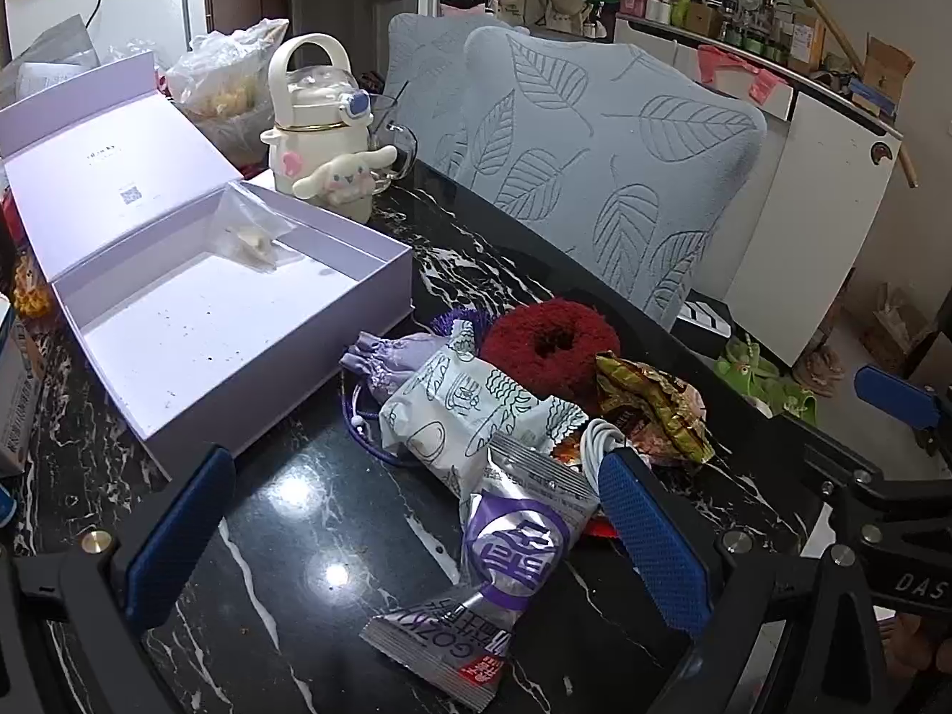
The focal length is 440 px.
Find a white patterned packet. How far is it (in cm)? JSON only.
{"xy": [448, 411], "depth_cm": 22.0}
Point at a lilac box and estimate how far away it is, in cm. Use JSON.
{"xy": [203, 349], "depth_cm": 30.9}
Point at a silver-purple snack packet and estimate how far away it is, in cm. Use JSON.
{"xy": [528, 509], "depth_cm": 18.2}
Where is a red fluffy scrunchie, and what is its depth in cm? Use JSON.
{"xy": [548, 342], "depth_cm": 27.1}
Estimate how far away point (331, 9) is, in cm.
266.4
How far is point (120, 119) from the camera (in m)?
0.40
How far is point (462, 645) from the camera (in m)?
0.14
